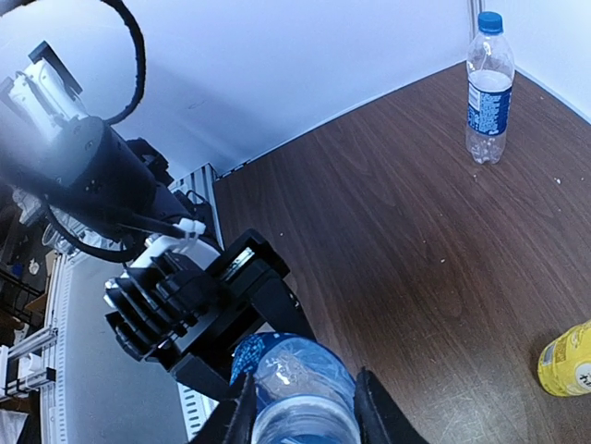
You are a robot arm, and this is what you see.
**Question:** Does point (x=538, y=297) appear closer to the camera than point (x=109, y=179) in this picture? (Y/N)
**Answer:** N

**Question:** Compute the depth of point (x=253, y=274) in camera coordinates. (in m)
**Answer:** Maybe 0.165 metres.

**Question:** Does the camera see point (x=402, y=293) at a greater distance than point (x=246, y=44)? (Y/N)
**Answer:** N

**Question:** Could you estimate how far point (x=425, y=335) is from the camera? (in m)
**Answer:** About 0.335 metres from the camera.

